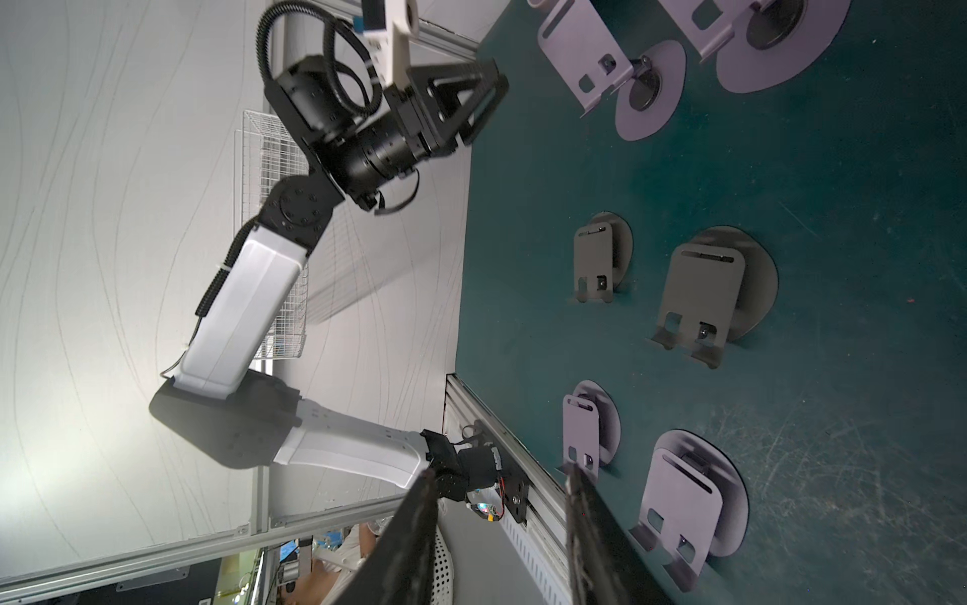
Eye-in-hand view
If I wanted my jaws lined up with the round base disc seen at [609, 423], how far would I slide sideways? Roughly is fine. Tell me briefly.
Answer: From here, 5 inches right.
How far away from the viewer does the round base disc seen at [609, 423] sit? Roughly is fine. Answer in a sentence.
Answer: The depth is 15 inches.
